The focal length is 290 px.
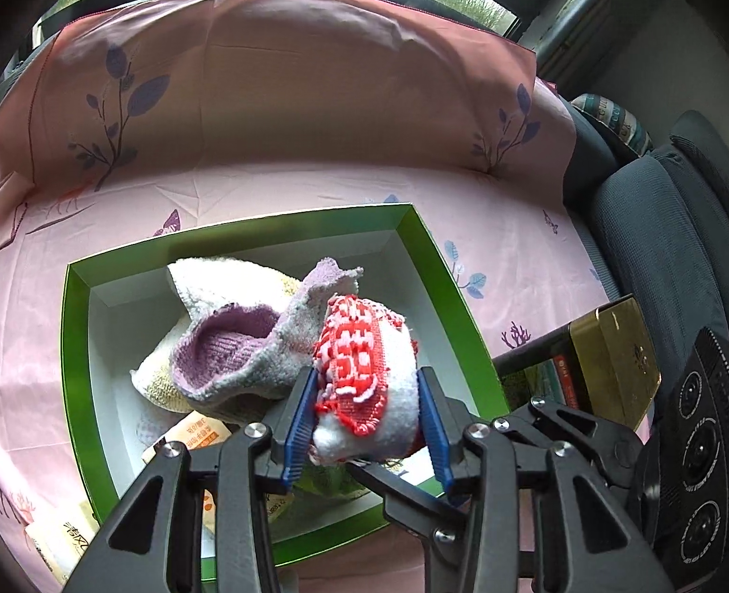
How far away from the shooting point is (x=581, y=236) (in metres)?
0.55

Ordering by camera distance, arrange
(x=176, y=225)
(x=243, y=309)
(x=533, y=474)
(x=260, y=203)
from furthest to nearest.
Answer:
1. (x=260, y=203)
2. (x=176, y=225)
3. (x=243, y=309)
4. (x=533, y=474)

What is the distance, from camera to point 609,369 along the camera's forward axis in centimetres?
12.7

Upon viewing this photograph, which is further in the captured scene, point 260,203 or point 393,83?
point 393,83

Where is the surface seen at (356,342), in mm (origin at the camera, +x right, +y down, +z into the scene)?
(-3, 17, 106)

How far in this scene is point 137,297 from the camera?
18.0cm

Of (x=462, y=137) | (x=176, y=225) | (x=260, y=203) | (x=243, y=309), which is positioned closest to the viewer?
(x=243, y=309)

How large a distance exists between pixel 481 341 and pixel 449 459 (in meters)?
0.13

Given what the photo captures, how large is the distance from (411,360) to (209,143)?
34.1 cm

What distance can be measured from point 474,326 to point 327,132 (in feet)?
0.97

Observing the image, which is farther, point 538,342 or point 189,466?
point 538,342

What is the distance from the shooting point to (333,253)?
24.9 centimetres

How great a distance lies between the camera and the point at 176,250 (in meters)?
0.16

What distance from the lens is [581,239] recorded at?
21.27 inches

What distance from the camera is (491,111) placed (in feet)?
1.20

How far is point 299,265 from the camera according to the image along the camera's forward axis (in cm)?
24.4

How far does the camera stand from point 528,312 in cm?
32.1

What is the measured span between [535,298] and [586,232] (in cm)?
46.7

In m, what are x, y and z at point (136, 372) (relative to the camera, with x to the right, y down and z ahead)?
(-0.139, 0.045, 0.132)

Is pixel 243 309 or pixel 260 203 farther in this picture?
pixel 260 203

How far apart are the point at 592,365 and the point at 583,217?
72.2cm

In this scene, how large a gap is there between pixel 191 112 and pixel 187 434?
332 mm

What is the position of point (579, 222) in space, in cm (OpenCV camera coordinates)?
(56.0, -19.6, 58.8)
